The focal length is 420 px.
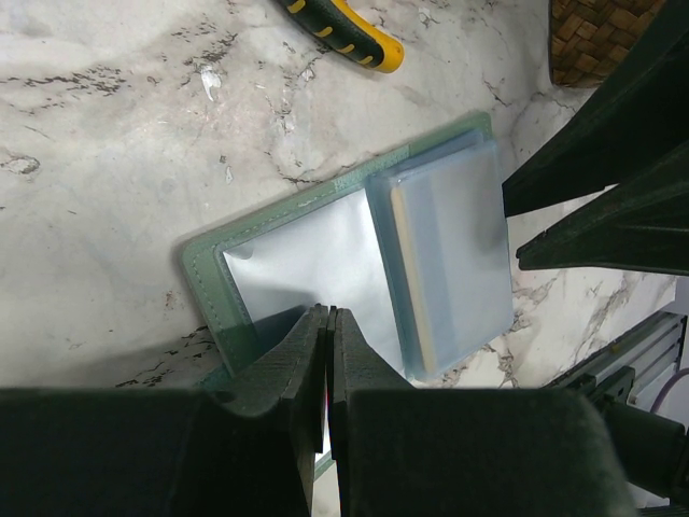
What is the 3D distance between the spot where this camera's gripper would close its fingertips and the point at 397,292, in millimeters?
38

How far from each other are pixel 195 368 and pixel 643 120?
0.188 m

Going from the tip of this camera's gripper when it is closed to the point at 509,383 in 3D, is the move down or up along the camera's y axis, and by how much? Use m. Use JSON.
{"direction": "down", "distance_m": 0.060}

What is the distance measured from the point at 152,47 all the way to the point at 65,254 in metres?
0.058

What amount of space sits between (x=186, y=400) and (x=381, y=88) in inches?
6.07

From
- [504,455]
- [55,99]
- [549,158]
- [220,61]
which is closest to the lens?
[504,455]

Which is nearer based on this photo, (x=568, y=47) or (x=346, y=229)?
(x=346, y=229)

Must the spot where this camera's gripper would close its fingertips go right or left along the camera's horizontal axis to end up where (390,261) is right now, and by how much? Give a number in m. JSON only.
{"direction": "right", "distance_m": 0.024}

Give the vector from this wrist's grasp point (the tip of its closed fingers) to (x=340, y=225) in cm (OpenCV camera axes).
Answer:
(0.4, -3.3, 0.5)

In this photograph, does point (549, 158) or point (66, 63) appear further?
point (549, 158)

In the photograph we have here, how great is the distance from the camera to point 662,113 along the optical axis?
161mm

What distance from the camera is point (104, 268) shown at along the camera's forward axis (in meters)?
0.110

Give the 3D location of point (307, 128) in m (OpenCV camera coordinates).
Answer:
(-0.014, -0.046, 0.144)

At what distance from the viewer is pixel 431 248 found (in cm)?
17.2

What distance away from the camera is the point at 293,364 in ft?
0.299

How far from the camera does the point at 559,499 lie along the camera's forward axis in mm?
29

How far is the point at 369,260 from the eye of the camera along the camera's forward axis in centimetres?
16.5

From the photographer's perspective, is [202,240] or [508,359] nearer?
[202,240]

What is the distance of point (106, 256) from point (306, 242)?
0.061 meters

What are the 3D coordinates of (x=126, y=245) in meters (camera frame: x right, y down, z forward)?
(-0.059, -0.005, 0.113)

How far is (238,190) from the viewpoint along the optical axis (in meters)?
0.131

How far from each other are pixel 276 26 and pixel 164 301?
9.1 centimetres

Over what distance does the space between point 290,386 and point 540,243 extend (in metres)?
0.127

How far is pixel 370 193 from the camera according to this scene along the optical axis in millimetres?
162

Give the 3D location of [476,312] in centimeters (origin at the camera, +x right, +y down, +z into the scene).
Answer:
(6.1, 2.3, 19.9)

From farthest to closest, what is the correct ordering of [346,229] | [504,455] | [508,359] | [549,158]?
[508,359] → [549,158] → [346,229] → [504,455]

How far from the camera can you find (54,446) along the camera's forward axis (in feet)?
0.102
